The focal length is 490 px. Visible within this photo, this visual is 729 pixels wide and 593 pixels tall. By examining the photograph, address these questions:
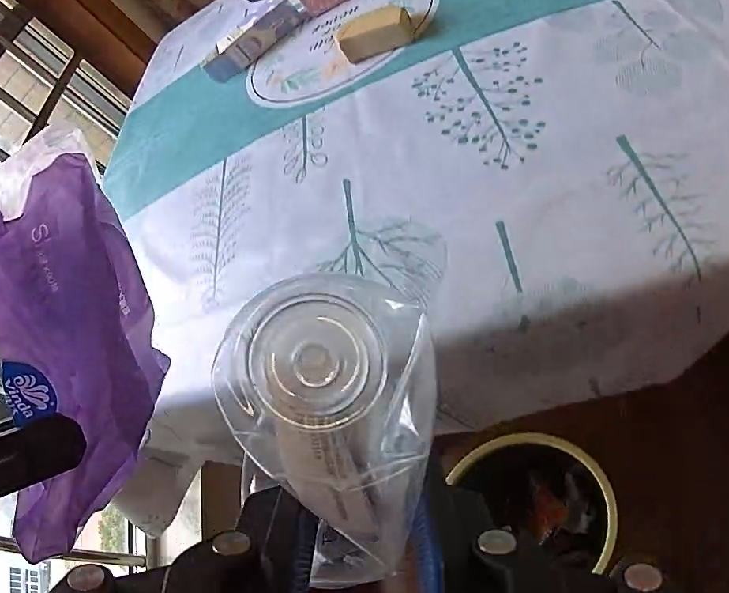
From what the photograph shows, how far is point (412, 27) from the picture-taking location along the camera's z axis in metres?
0.345

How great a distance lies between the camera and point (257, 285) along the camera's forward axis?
310 millimetres

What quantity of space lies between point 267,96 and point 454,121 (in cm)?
20.4

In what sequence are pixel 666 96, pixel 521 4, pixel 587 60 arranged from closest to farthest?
pixel 666 96, pixel 587 60, pixel 521 4

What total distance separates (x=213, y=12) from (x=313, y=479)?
0.749 m

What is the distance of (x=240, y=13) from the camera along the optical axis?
0.569 meters

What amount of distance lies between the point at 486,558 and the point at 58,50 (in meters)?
1.141

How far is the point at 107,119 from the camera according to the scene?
90.2cm

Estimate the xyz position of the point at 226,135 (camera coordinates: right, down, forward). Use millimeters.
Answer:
(-125, -147, 416)

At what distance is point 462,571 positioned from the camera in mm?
72

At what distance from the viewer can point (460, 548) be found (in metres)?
0.077

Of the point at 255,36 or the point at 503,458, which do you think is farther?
the point at 503,458

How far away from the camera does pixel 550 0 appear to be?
0.300 meters

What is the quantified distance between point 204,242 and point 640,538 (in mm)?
752

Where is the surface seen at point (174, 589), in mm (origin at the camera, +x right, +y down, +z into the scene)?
(-30, 45, 62)

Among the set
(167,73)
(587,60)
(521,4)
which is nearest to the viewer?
(587,60)

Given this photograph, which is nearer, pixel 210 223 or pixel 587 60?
pixel 587 60

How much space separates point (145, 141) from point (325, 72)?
0.258m

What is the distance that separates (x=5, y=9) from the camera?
663 mm

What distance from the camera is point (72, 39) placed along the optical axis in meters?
0.809

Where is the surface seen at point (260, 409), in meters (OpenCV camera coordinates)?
(-0.023, 0.025, 0.105)

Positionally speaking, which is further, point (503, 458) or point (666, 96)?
point (503, 458)

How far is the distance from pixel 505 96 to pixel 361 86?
0.121 meters
